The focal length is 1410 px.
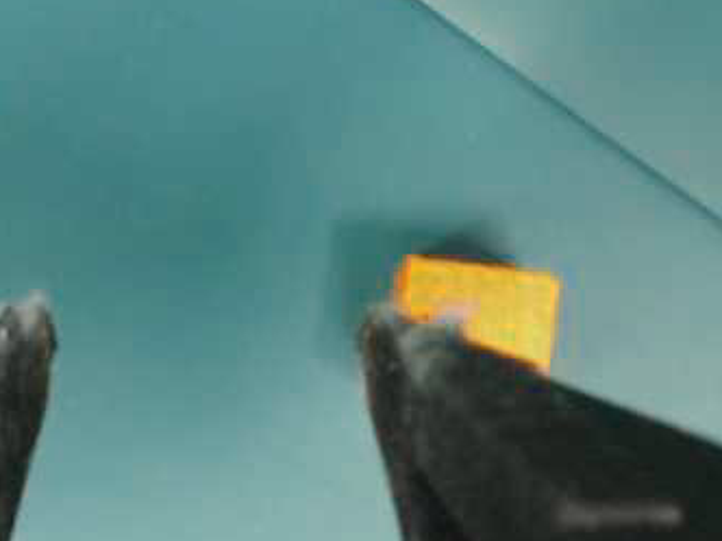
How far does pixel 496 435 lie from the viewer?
0.11m

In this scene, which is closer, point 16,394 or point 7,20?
point 16,394

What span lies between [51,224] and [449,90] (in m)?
0.08

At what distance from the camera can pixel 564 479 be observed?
10.2 cm

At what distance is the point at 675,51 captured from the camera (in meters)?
0.27

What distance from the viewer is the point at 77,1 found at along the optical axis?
0.861ft

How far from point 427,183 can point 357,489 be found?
0.192ft

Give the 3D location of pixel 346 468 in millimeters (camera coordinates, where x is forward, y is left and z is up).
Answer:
(265, 3, -37)

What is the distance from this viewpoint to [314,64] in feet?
0.87

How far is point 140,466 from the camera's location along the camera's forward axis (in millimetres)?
264

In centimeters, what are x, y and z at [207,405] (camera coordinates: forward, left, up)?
(26.5, 2.9, -2.5)

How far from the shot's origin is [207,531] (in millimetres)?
266

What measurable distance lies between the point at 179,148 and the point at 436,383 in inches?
5.62

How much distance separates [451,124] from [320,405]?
0.189 ft

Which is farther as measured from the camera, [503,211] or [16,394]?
[503,211]

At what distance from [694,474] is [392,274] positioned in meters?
0.16

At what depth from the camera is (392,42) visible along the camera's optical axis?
266 millimetres

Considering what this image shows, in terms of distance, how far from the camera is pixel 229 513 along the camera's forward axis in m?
0.27

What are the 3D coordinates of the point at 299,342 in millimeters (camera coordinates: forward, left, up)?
(265, 12, -13)
